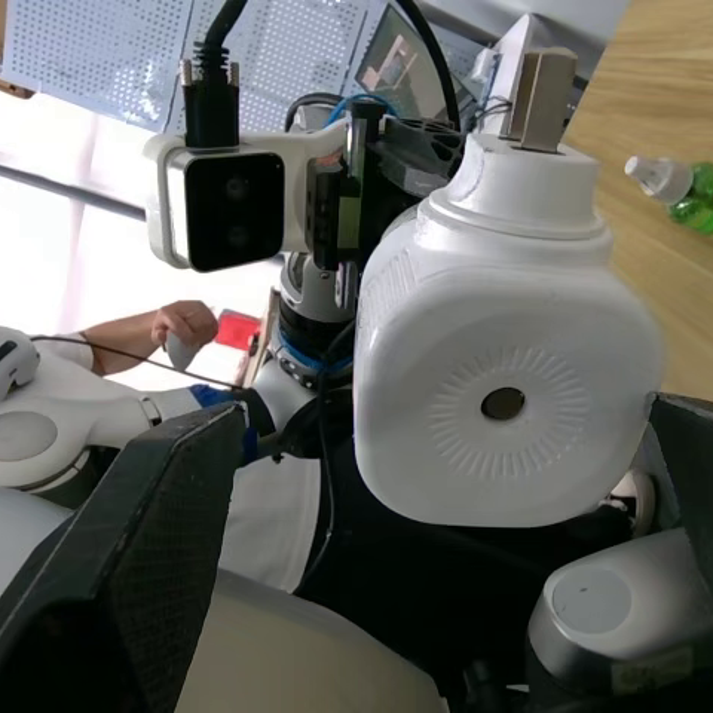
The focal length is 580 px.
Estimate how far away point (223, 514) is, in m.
0.091
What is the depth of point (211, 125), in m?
0.198
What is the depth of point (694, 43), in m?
0.478
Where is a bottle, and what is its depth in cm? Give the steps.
Pixel: (701, 193)
Endpoints: (670, 216), (691, 165)
Size in pixels = sqrt((691 - 670)^2 + (216 - 165)^2) = 55 px
Real size: about 3.5 cm
Depth = focal length * real size / size in pixels = 580 * 3.5 / 55 = 36.9 cm
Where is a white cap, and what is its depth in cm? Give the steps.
Pixel: (664, 178)
Endpoints: (627, 160), (689, 191)
Size in pixels = sqrt((689 - 627)^2 + (191 - 160)^2) = 69 px
Real size: about 4.7 cm
Depth = focal length * real size / size in pixels = 580 * 4.7 / 69 = 39.5 cm
